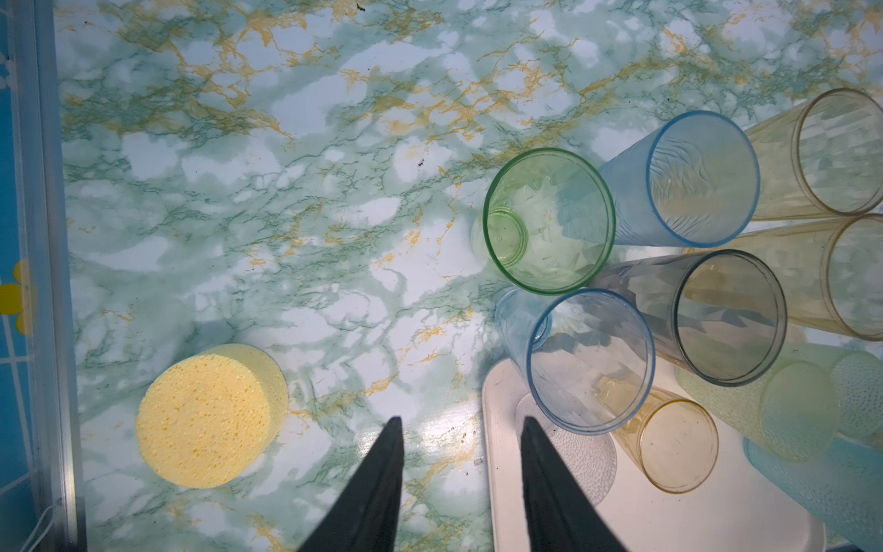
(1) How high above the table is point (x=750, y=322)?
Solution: 123 mm.
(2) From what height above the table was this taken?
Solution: 317 mm.
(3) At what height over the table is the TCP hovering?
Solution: 222 mm.
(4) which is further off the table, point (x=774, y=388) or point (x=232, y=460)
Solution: Point (x=774, y=388).
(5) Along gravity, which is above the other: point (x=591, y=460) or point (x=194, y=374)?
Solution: Point (x=591, y=460).
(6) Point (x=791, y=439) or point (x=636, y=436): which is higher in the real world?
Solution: Point (x=791, y=439).
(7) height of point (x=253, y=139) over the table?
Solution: 0 mm.
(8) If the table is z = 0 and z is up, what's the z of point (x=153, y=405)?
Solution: 37 mm.
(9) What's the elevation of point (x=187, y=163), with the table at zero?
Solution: 0 mm.
